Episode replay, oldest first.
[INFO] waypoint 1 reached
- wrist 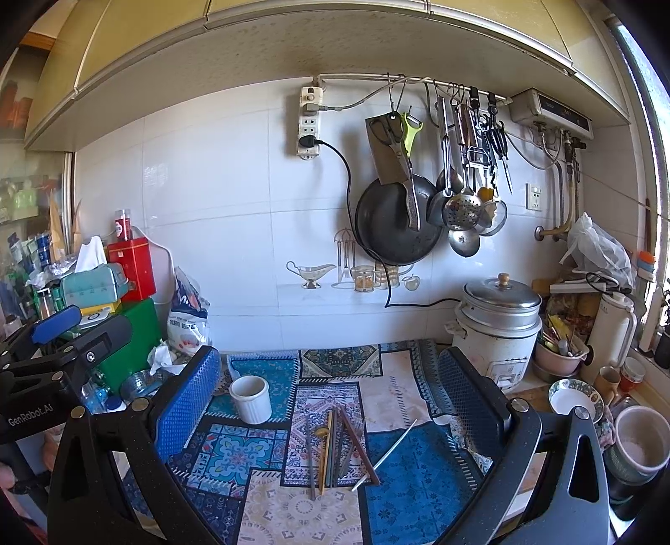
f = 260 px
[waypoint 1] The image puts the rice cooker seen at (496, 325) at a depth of 48.6 cm.
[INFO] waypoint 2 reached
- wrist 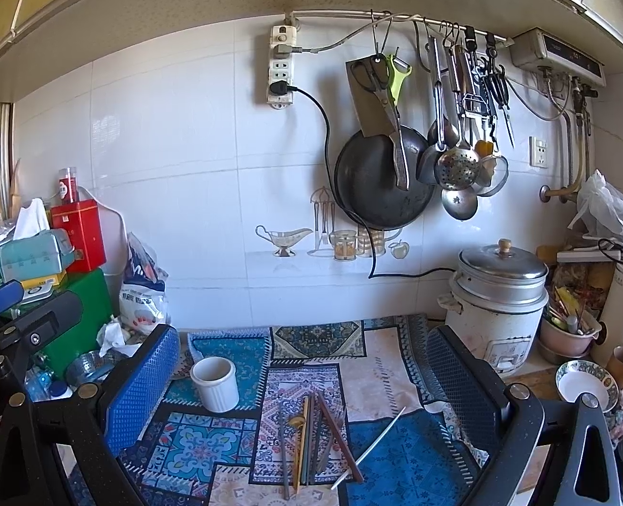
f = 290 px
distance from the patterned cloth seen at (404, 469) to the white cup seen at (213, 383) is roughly 37.4 cm
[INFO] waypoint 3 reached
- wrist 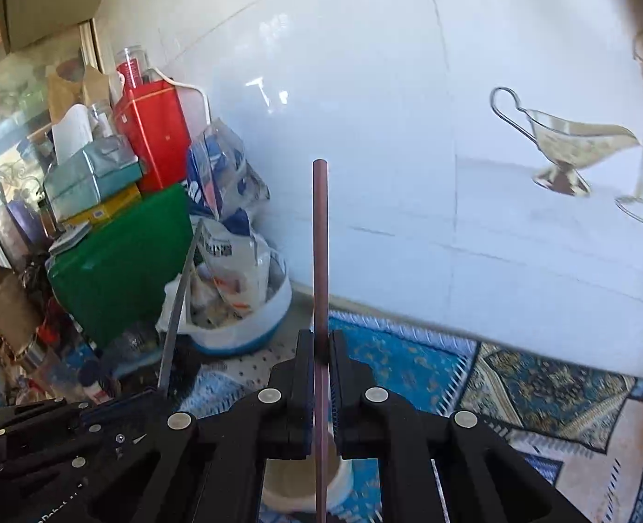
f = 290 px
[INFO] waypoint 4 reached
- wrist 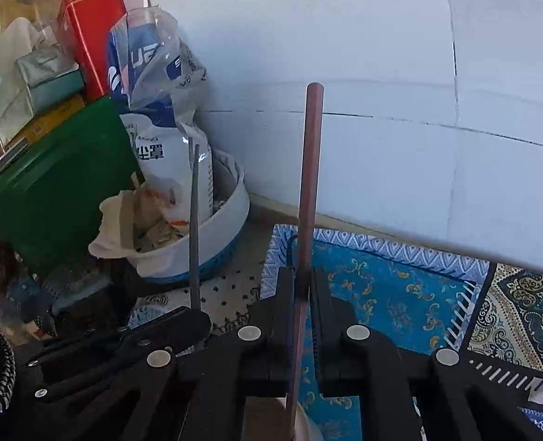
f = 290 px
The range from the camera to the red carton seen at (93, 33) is 29.2 cm.
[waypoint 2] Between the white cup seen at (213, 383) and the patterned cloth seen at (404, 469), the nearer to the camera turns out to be the patterned cloth.
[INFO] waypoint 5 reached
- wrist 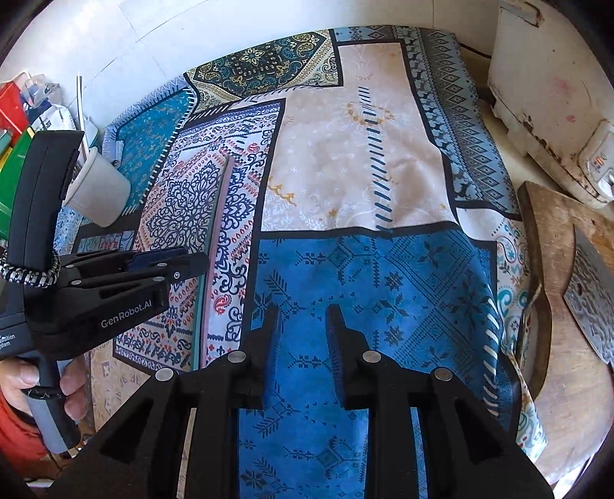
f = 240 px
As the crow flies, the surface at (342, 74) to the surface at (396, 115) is 11.2 cm.
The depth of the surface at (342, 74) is 25.0 cm.
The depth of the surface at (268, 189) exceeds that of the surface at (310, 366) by 5.5 cm.
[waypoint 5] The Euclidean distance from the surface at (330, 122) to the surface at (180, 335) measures 25.0 cm.
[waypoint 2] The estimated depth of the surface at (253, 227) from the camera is 67.4 cm.
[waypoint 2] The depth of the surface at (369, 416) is 50.7 cm.
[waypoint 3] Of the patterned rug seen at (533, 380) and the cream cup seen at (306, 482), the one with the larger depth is the patterned rug.
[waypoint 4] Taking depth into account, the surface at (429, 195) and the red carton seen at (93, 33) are 47.2 cm apart.
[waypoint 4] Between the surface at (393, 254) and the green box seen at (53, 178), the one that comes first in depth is the surface at (393, 254).
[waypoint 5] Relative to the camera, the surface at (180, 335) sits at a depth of 17.5 cm.
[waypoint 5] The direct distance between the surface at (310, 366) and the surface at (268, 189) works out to 14.7 cm.
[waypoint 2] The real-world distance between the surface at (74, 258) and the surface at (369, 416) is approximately 80.1 cm.
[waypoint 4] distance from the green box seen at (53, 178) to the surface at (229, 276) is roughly 28.2 cm
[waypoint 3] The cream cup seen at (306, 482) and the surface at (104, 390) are 33.3 cm apart.
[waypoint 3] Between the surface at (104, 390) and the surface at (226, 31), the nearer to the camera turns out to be the surface at (226, 31).
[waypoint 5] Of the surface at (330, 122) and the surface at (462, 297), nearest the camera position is the surface at (462, 297).
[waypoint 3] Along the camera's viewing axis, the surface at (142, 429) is 10.2 cm out.
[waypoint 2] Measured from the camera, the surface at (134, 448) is 38.6 cm away.
